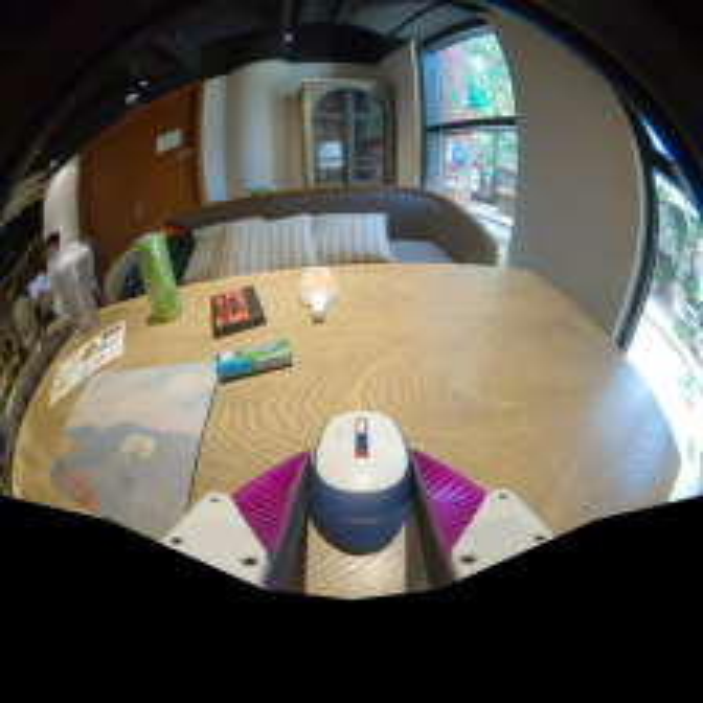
pixel of the mouse ... <356, 478>
